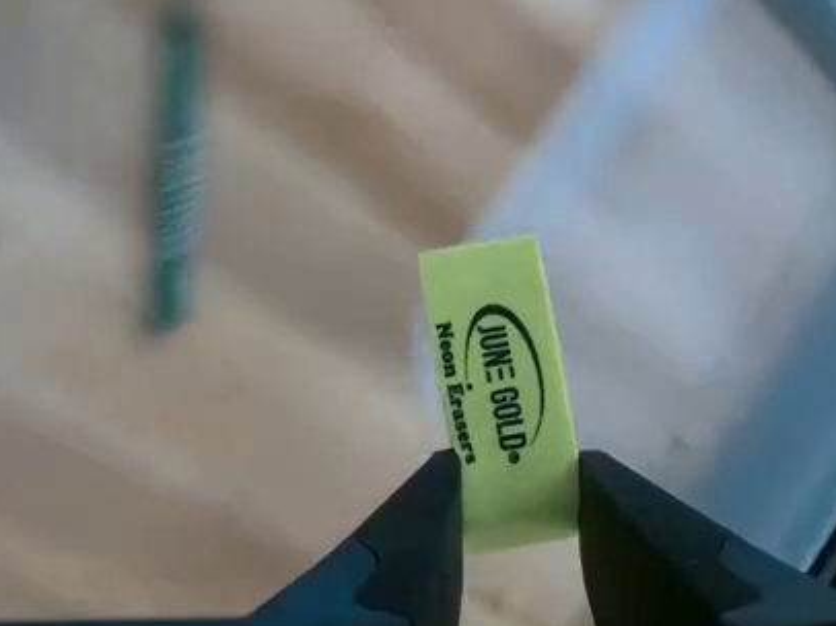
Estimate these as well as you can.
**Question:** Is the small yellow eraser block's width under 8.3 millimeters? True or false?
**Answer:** False

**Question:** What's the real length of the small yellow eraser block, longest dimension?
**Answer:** About 47 millimeters

